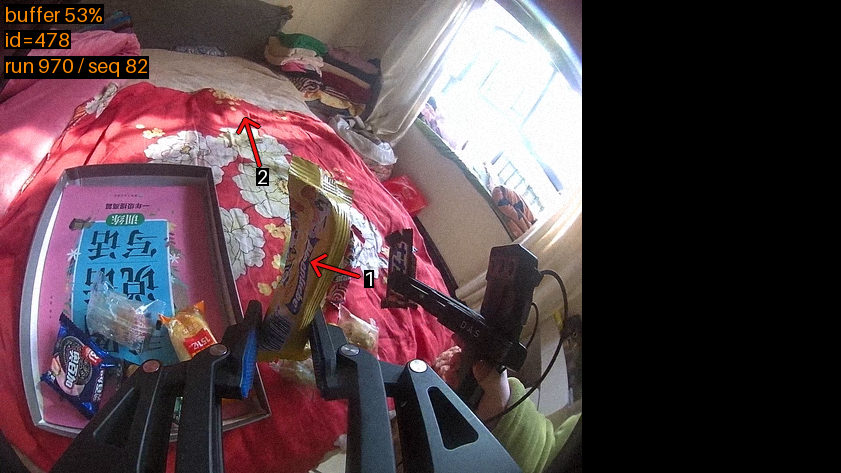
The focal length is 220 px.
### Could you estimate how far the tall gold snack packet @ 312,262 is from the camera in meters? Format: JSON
{"answer_m": 0.095}

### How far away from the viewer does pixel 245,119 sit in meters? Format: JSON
{"answer_m": 0.492}

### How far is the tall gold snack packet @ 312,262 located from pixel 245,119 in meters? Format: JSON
{"answer_m": 0.530}

